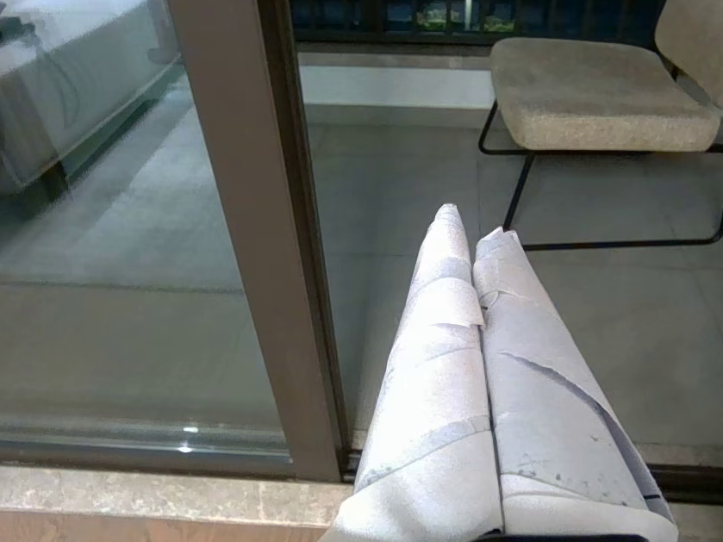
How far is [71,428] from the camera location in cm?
115.9

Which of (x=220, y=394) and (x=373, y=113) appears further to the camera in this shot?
(x=373, y=113)

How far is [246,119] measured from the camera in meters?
0.610

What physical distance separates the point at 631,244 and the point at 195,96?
1.339m

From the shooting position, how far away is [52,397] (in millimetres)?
1271

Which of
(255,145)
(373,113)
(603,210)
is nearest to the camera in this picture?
(255,145)

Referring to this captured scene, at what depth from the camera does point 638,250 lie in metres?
1.525

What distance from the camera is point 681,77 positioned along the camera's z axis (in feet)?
5.318

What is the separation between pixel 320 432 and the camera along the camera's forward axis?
952 mm

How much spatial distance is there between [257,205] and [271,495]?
0.603 m

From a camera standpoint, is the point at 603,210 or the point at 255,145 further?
the point at 603,210

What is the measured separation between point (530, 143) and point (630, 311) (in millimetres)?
499

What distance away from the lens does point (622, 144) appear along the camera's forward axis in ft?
4.421

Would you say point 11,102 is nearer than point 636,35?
Yes

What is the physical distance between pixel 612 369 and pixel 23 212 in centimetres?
165.4

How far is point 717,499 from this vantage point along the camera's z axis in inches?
38.05

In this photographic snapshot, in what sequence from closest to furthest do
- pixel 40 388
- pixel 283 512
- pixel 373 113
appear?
pixel 283 512 → pixel 40 388 → pixel 373 113

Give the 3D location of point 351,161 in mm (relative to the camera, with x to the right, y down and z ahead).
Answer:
(-26, -371, 1966)

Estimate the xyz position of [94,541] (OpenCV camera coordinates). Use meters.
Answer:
(-0.460, 0.473, 1.002)

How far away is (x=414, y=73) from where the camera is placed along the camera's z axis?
6.998ft

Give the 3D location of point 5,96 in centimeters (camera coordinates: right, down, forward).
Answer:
(-90.2, -44.5, 155.6)

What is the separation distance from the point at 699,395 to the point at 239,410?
3.303 feet

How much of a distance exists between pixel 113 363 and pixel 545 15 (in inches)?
72.79
